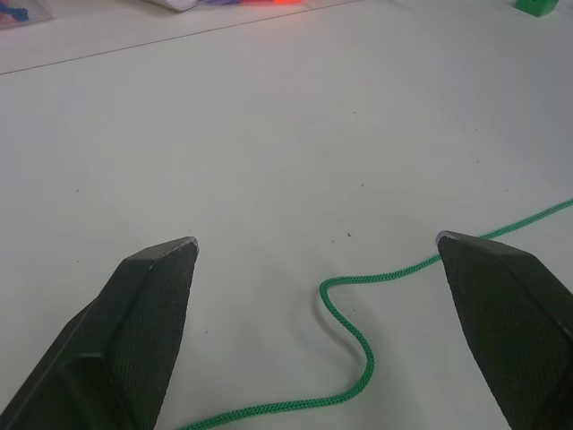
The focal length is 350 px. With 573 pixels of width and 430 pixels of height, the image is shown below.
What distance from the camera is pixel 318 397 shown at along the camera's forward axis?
0.404ft

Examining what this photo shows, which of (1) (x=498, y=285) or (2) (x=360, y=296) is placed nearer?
(1) (x=498, y=285)

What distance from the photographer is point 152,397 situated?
70mm

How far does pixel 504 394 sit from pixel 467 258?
0.031 metres

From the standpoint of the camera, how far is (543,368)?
62mm

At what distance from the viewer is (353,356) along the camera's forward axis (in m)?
0.133

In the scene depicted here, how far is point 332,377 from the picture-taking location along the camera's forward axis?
0.422 feet

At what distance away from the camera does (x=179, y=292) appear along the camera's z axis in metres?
0.088

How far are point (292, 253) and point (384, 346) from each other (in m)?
0.055

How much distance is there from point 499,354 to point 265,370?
0.267 feet

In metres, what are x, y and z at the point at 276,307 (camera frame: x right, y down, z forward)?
(-0.004, 0.039, 0.145)

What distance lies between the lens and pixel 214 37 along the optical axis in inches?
11.81

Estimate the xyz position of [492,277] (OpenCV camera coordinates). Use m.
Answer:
(0.045, 0.014, 0.076)

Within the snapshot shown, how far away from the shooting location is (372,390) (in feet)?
0.410

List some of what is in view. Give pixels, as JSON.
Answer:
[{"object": "lace", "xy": [384, 277]}]

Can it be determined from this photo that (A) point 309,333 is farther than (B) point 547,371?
Yes

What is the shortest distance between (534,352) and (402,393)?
72 millimetres

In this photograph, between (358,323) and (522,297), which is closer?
(522,297)
